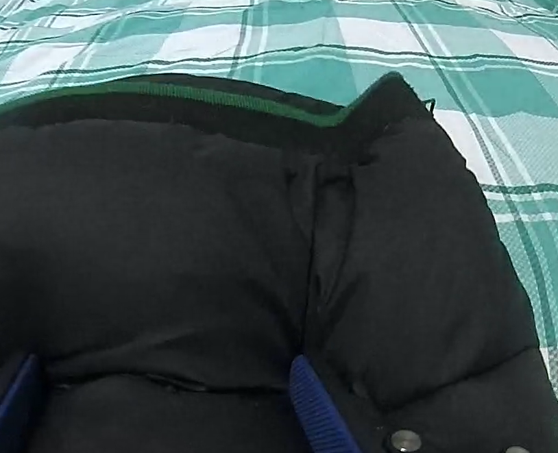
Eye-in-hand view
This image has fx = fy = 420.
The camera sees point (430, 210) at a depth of 13 centimetres.
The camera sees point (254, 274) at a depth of 11 centimetres.
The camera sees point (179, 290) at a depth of 10 centimetres.
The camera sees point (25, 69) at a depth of 37 centimetres.
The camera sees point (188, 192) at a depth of 12 centimetres.
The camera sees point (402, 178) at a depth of 14 centimetres.
